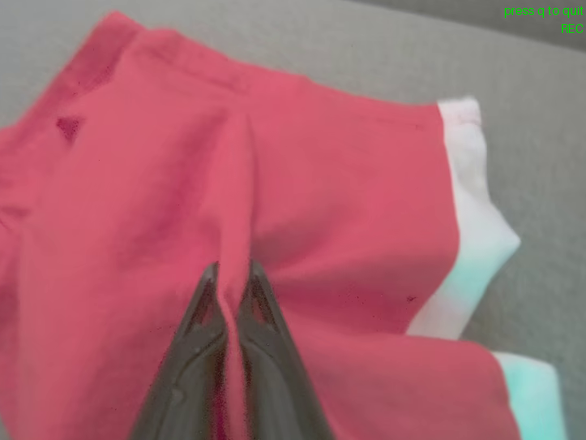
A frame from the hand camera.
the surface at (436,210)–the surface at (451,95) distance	8 centimetres
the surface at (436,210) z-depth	15 centimetres
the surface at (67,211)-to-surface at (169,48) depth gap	6 centimetres
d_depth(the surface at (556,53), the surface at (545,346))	9 centimetres
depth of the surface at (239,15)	26 centimetres
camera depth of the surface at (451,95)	20 centimetres
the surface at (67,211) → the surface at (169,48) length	11 centimetres
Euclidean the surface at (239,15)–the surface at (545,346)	24 centimetres
